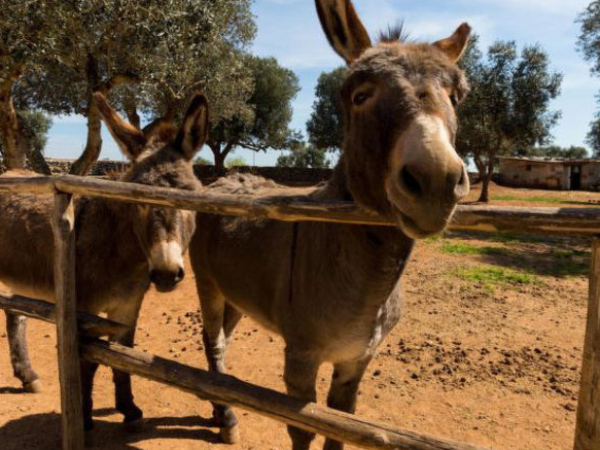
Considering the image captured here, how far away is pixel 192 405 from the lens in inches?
188

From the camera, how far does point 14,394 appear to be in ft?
15.3

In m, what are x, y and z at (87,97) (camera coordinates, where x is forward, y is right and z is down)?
(9.94, -4.99, -3.00)

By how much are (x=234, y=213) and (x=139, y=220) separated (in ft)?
4.25

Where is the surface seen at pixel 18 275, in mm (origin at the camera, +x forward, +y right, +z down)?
(4158, -2790, 498)

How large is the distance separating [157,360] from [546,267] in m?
10.3

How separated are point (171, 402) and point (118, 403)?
0.76 metres

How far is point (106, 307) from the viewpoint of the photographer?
12.5 ft

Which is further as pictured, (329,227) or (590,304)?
(329,227)

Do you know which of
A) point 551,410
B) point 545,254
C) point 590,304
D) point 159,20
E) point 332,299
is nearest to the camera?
point 590,304

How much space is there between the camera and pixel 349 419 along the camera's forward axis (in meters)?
2.32

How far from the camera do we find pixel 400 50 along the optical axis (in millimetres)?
2100

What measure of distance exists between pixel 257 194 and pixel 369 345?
72.6 inches

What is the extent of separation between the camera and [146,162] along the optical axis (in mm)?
3524

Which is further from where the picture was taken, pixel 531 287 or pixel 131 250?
pixel 531 287

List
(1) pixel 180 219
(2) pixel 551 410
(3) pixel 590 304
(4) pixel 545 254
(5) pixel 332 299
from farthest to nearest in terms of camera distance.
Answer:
(4) pixel 545 254
(2) pixel 551 410
(1) pixel 180 219
(5) pixel 332 299
(3) pixel 590 304

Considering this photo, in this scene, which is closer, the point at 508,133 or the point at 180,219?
the point at 180,219

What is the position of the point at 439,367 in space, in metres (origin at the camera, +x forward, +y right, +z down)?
(5.61, 1.72, 1.76)

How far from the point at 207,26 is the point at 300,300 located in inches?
343

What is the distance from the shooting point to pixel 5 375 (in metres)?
5.15

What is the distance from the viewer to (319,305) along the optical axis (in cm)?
269

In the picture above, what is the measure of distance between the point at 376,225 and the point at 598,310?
0.97m

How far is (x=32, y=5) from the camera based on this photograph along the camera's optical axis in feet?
24.2
